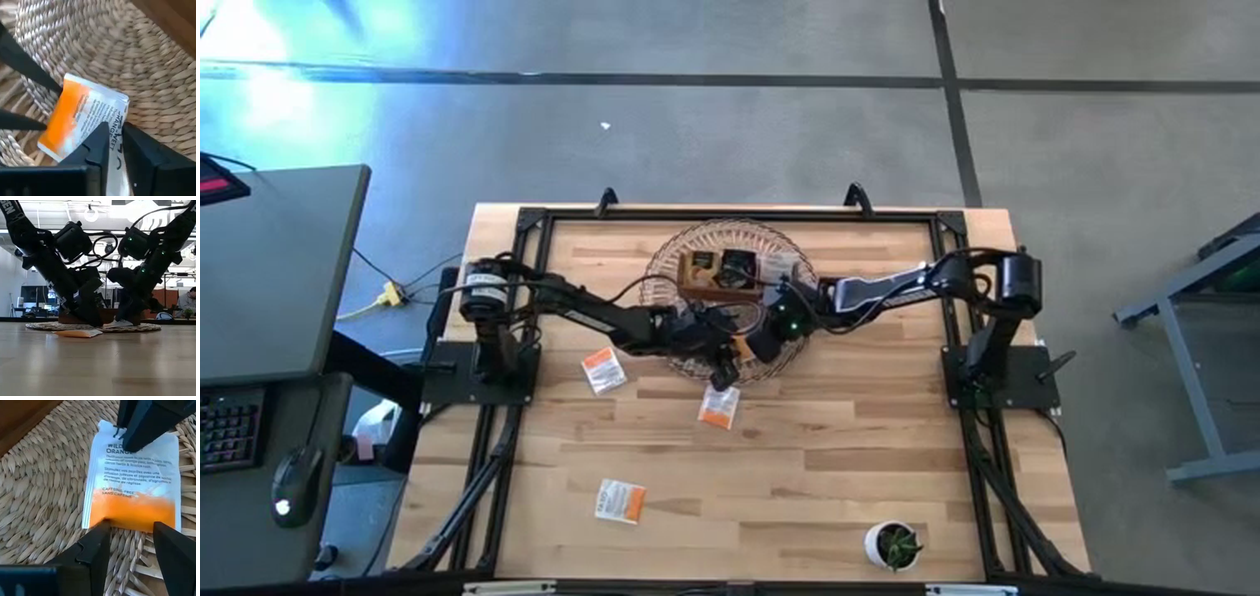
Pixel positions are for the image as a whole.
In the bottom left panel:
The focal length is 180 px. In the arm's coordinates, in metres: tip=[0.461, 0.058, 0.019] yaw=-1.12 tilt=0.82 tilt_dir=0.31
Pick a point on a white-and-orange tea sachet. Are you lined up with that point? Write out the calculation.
White-and-orange tea sachet: pixel (131, 476)
Where the gripper would land if lowered straight down: (135, 530)
Error right in the image ≈ -0.004 m
Error up in the image ≈ 0.034 m
Image right, in the arm's axes = (cos(yaw), sin(yaw)) = (cos(-1.12), sin(-1.12)) = (0.436, -0.900)
Image up, in the arm's axes = (-sin(yaw), cos(yaw)) = (0.900, 0.436)
Move = error right × image right + error up × image up = -0.004 × (0.436, -0.900) + 0.034 × (0.900, 0.436) = (0.029, 0.018) m
New position = tip + move = (0.461, 0.058) + (0.029, 0.018) = (0.490, 0.076) m
Length of the move = √(0.029² + 0.018²) = 0.034 m
Lined up (within 0.02 m)? 0.034 ≥ 0.02, so no
